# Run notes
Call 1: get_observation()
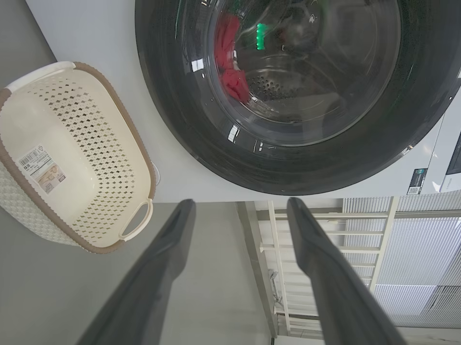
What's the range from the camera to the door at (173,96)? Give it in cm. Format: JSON {"result_cm": 42.5}
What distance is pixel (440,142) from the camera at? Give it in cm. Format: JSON {"result_cm": 40.9}
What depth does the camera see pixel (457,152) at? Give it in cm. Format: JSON {"result_cm": 41.4}
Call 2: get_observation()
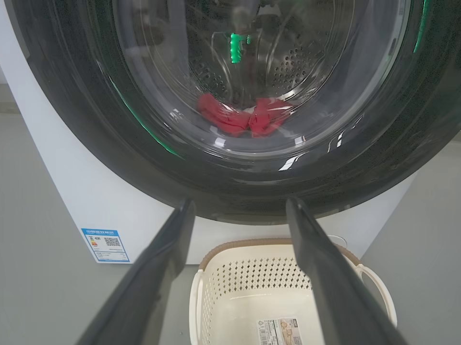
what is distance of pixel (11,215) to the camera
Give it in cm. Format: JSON {"result_cm": 65.8}
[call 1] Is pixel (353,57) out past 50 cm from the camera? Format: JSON {"result": false}
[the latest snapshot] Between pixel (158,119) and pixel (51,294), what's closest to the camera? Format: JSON {"result": "pixel (158,119)"}
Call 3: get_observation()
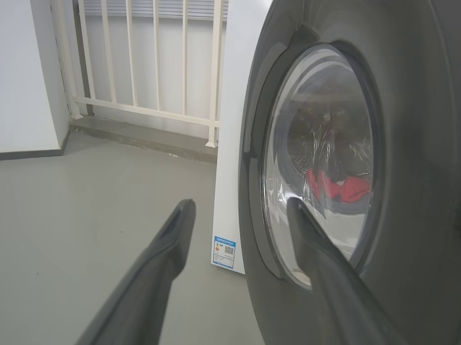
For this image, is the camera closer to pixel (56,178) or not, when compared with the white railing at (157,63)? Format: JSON {"result": true}
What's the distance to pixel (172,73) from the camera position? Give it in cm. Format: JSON {"result_cm": 148.7}
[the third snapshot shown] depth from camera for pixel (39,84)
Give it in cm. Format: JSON {"result_cm": 130.3}
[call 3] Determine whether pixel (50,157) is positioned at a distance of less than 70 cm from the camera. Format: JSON {"result": false}
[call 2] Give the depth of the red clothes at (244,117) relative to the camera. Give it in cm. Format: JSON {"result_cm": 37.8}
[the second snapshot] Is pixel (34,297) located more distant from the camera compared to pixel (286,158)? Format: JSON {"result": true}
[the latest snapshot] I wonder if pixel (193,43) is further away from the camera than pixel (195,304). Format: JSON {"result": true}
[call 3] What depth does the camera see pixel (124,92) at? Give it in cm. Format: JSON {"result_cm": 164.4}
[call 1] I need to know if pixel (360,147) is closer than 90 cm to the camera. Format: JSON {"result": true}
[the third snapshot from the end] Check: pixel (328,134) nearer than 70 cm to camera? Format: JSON {"result": true}
